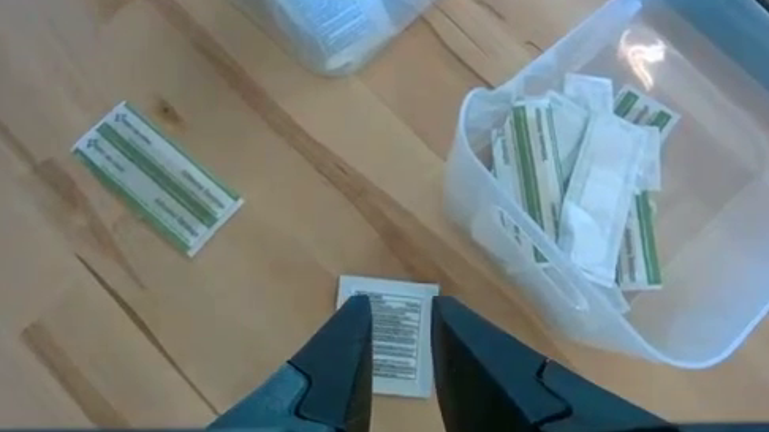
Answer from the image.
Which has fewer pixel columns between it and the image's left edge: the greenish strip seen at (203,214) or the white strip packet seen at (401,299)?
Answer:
The greenish strip
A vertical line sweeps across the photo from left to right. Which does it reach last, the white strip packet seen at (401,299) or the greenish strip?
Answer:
The white strip packet
